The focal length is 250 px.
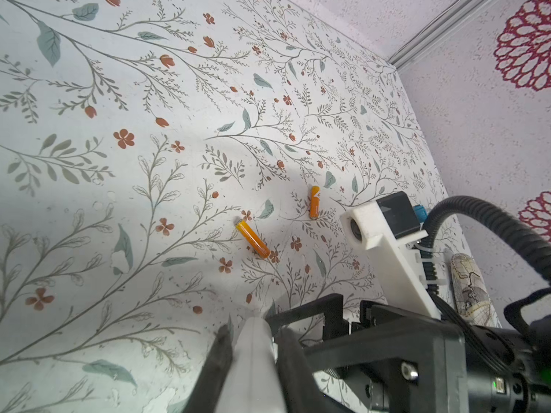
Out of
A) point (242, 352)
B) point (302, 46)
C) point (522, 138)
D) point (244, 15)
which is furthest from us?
point (522, 138)

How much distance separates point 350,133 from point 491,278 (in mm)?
505

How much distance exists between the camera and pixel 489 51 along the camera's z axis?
0.622 m

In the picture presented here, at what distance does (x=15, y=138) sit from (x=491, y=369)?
1.087 feet

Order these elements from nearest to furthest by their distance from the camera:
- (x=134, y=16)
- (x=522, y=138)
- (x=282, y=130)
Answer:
1. (x=134, y=16)
2. (x=282, y=130)
3. (x=522, y=138)

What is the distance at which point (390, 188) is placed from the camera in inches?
18.51

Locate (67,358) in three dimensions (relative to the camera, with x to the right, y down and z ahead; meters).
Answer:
(-0.127, 0.087, 0.142)

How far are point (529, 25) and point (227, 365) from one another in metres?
0.860

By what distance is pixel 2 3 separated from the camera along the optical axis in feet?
0.571

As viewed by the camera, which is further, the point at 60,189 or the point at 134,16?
the point at 134,16

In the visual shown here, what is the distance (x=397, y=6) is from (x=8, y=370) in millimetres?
848

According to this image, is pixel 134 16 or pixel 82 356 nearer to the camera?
pixel 82 356

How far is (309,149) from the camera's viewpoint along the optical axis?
357mm

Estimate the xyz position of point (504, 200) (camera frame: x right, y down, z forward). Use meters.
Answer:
(0.525, -0.014, 0.610)

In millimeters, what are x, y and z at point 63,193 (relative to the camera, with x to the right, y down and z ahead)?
(-151, -9, 164)

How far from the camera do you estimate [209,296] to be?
0.206m

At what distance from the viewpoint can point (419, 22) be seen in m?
0.672

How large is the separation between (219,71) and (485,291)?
1.844 feet

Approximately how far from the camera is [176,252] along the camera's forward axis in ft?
0.655

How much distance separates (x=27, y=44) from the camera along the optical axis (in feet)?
0.579

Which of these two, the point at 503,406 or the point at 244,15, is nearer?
the point at 503,406

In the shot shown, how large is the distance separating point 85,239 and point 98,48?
0.166m

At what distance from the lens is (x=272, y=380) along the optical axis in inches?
2.60
